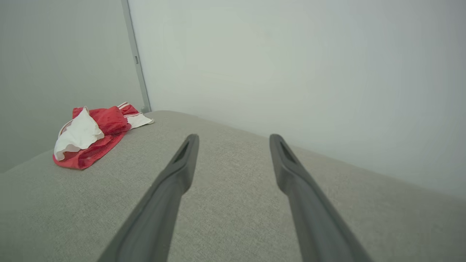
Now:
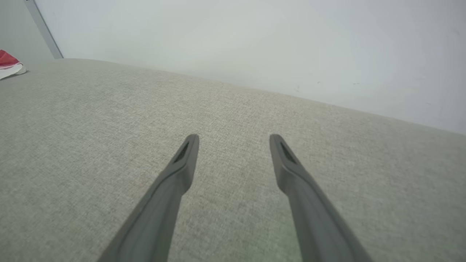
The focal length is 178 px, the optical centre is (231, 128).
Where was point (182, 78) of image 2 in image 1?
[260, 140]
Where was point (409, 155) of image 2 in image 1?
[421, 215]
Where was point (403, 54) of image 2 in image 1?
[426, 137]
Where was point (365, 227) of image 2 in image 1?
[390, 248]
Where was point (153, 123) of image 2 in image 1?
[259, 175]
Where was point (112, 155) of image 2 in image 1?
[246, 193]
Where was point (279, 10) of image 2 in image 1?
[329, 98]
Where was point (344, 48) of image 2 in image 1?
[379, 128]
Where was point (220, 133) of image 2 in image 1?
hidden
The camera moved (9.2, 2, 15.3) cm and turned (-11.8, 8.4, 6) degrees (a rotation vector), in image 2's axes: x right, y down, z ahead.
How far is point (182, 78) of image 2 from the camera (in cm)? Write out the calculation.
Match in image 1: (260, 140)
Lens distortion: small
Corrected for the turn = (260, 140) rotated by (11.8, -8.4, -6) degrees = (233, 102)
Disparity in x = 233 - 182 = 51 px
Pixels from centre = 233 - 231 = 2 px
Depth = (focal length · move right - pixels from centre · move ahead) / disparity = (178 · 9.2 - 2 · 15.3) / 51 = (1637.6 - 30.6) / 51 = 1607 / 51 = 31.5 cm
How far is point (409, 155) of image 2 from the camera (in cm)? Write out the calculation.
Match in image 1: (421, 215)
Lens distortion: too large to triangulate
Depth by eye ≈ 16.1 cm
